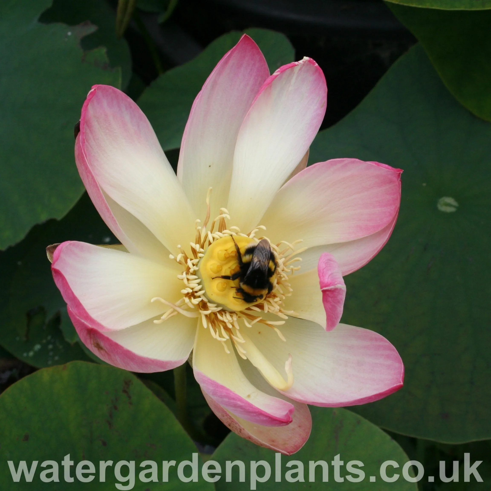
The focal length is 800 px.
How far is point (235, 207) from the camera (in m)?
0.248
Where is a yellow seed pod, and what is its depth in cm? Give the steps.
Pixel: (223, 267)
Edges: (221, 305), (227, 236)
Apparent size = sqrt((227 - 221)**2 + (305 - 236)**2) = 69 px
Actual size ~ 2.1 cm
Distance from the camera = focal length * actual size / apparent size = 800 * 2.1 / 69 = 24.3 cm
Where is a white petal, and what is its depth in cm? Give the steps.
Pixel: (218, 125)
Edges: (196, 214), (248, 36)
Apparent size = sqrt((248 - 196)**2 + (214 - 36)**2) = 185 px
Actual size ~ 5.7 cm
Distance from the camera = focal length * actual size / apparent size = 800 * 5.7 / 185 = 24.6 cm
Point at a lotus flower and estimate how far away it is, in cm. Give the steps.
Pixel: (202, 250)
Edges: (113, 88), (308, 436)
Apparent size = sqrt((308 - 113)**2 + (436 - 88)**2) = 399 px
Actual size ~ 11.9 cm
Distance from the camera = focal length * actual size / apparent size = 800 * 11.9 / 399 = 23.9 cm
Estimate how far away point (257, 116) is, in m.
0.239
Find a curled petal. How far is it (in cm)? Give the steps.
Pixel: (268, 434)
Edges: (211, 409), (308, 436)
Apparent size = sqrt((308 - 211)**2 + (436 - 409)**2) = 101 px
Actual size ~ 2.8 cm
Distance from the camera = focal length * actual size / apparent size = 800 * 2.8 / 101 = 22.2 cm
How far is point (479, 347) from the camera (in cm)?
27.8
